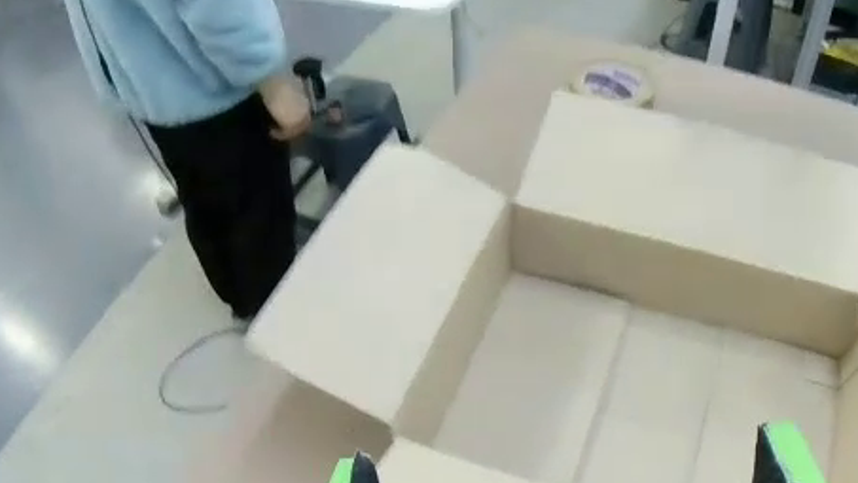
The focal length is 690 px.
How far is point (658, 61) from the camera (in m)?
0.95
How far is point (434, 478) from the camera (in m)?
0.44
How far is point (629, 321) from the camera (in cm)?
65.3
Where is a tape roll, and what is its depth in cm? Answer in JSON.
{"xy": [607, 80], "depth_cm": 85.8}
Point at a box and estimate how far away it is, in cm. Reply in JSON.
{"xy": [572, 349], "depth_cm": 63.3}
